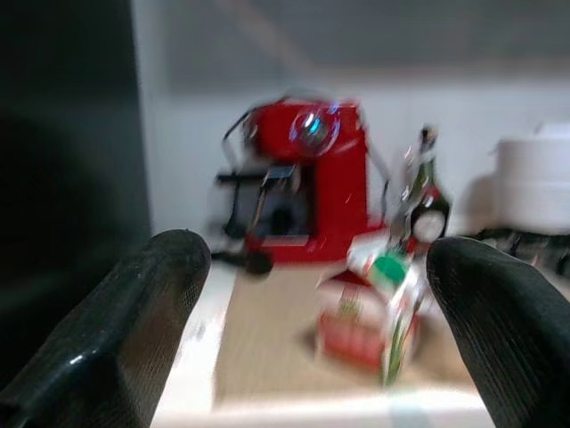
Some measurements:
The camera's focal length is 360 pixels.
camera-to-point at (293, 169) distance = 62.2 cm
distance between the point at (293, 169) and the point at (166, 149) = 35.0 cm
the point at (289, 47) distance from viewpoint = 81.7 cm
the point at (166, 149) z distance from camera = 81.6 cm
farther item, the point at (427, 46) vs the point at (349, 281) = the point at (427, 46)
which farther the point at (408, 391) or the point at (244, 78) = the point at (244, 78)
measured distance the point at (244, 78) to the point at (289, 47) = 12.4 cm
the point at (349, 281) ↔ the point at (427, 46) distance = 74.9 cm
